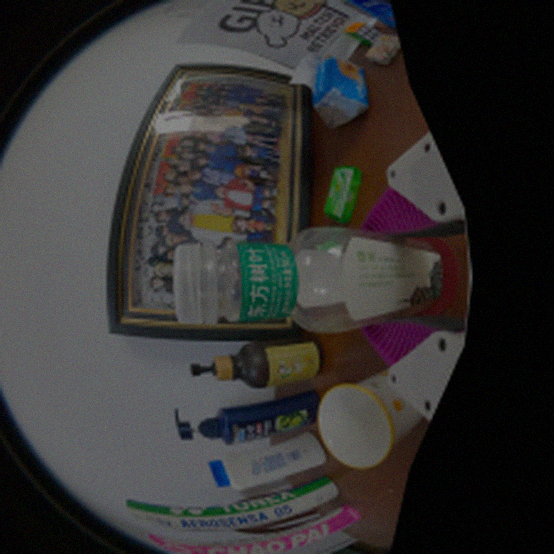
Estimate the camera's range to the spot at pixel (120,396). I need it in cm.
It's about 31.4 cm away.
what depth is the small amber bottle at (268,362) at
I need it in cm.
That's 28.4 cm.
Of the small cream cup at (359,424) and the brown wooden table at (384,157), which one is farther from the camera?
The brown wooden table is farther.
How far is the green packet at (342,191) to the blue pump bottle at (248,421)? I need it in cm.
roughly 36.1 cm
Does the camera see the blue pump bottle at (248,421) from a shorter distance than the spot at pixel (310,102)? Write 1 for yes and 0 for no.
1
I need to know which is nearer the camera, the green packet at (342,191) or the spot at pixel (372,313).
Should be the spot at pixel (372,313).
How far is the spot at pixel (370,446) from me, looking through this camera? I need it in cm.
It's 15.1 cm away.
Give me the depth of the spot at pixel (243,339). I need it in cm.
Around 34.1 cm.
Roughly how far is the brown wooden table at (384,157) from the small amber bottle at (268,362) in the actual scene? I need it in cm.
Roughly 32.7 cm in a straight line.
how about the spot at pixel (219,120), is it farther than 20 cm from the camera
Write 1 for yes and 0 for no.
1
